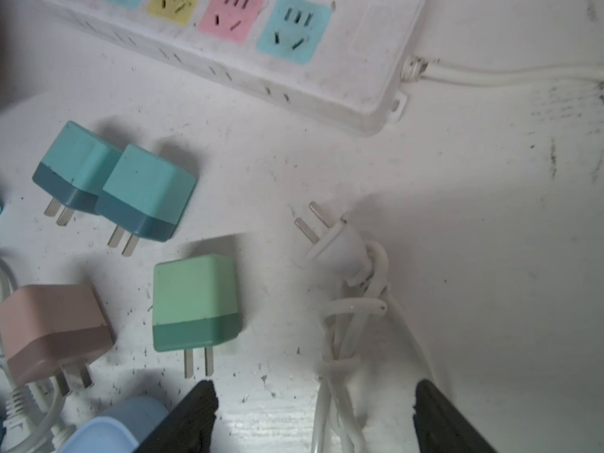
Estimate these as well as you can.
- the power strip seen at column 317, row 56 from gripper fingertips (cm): 15
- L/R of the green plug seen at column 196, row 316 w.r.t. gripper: left
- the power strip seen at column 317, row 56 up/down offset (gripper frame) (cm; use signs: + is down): -10
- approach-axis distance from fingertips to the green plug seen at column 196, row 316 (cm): 5
